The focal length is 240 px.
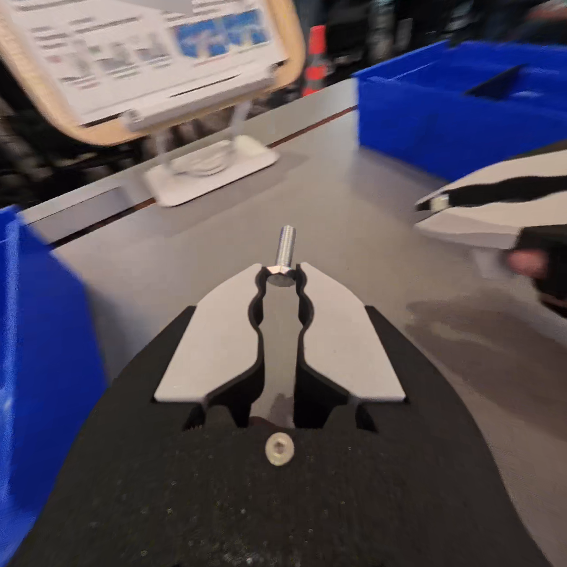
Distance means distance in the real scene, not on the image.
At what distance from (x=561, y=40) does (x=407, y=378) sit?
209.9 centimetres

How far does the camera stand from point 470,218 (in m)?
0.15

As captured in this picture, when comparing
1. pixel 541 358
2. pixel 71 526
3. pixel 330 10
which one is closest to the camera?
pixel 71 526

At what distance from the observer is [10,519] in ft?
0.30

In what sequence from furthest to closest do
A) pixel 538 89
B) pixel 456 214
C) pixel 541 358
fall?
pixel 538 89
pixel 541 358
pixel 456 214

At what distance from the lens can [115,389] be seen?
2.53 inches

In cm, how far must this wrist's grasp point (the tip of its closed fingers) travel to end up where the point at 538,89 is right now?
51.1

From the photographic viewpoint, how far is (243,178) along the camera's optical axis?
1.369 ft

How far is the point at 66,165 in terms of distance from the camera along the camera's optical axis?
1.36 meters

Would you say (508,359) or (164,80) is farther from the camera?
(164,80)

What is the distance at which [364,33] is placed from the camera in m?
2.19

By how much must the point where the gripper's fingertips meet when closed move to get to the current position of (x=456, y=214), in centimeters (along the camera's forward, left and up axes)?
(0.9, -11.2, 3.5)

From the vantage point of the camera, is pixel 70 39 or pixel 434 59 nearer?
pixel 70 39

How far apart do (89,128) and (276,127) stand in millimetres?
378

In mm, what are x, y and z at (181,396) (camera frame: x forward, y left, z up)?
(63, 27, -30)

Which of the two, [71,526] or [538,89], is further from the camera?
[538,89]

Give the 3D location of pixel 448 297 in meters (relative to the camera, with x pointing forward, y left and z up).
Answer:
(0.232, -0.160, -0.014)

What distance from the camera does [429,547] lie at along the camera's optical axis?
0.04 m

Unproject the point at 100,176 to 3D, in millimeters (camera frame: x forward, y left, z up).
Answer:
(1936, 1486, 869)

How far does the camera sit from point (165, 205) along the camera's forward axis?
39.0cm

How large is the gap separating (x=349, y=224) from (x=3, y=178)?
2984 millimetres

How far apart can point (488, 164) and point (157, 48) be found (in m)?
0.41

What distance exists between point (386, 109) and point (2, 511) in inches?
19.83

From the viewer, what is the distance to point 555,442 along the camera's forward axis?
6.23 inches

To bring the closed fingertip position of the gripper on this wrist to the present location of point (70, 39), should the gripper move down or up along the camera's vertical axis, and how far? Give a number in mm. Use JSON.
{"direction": "up", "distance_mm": 244}

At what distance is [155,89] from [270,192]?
0.606 ft

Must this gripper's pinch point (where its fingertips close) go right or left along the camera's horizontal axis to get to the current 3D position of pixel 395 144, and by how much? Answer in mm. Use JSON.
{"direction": "right", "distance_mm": 177}
